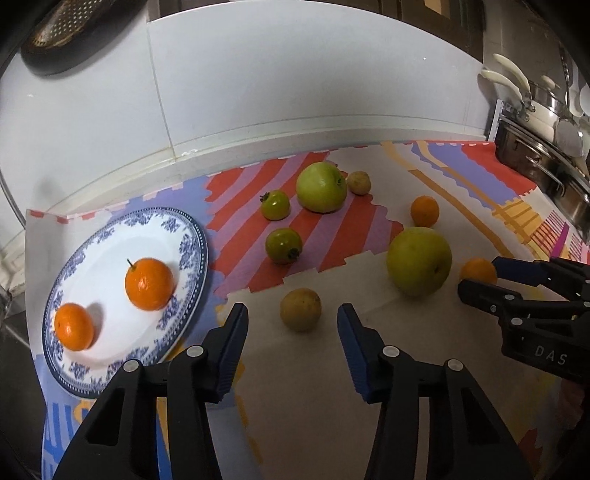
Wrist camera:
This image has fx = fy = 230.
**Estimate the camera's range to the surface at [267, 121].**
The depth is 27.0 centimeters.

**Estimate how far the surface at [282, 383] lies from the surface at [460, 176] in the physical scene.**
About 38.8 centimeters.

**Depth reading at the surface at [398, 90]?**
The camera is 27.7 centimeters from the surface at [398, 90].

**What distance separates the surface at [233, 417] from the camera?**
Its depth is about 10.1 centimeters.

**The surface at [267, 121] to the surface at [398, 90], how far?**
My estimate is 23.0 centimeters.

